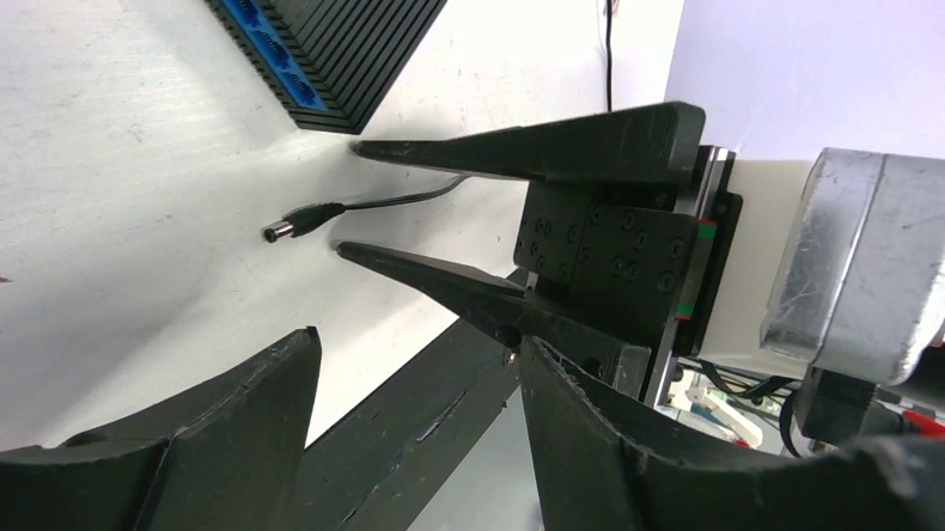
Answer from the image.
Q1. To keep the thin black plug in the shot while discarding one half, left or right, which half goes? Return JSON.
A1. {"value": "right"}

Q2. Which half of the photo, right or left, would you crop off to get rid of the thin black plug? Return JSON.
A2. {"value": "left"}

